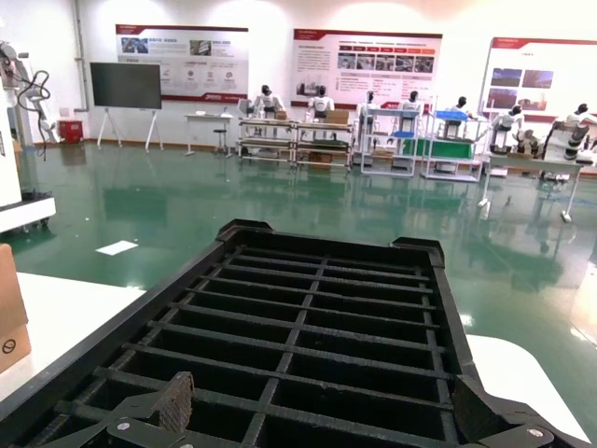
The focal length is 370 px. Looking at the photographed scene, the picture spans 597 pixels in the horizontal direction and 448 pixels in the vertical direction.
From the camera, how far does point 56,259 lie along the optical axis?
253.4 cm

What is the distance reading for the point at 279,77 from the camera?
20.772 ft

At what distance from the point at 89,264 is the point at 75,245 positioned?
43.0 cm

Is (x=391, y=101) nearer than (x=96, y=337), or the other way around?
(x=96, y=337)

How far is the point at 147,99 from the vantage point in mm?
6113

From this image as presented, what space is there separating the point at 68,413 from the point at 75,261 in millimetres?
2649

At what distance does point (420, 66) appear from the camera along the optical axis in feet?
19.60

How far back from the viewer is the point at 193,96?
21.502ft

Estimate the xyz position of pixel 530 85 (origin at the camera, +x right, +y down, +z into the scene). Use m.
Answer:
(3.644, -2.234, 5.728)

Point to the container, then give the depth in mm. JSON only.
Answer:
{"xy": [141, 309], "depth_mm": 371}

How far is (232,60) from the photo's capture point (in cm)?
632.3

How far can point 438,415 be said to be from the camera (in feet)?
0.91

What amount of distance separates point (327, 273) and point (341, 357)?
0.642ft

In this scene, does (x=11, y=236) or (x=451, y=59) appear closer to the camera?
(x=11, y=236)

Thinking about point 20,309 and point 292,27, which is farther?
point 292,27

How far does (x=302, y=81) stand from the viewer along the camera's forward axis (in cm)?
630.4

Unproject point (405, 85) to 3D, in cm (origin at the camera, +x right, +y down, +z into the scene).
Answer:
(175.3, -235.7, 608.5)

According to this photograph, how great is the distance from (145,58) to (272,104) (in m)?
2.57
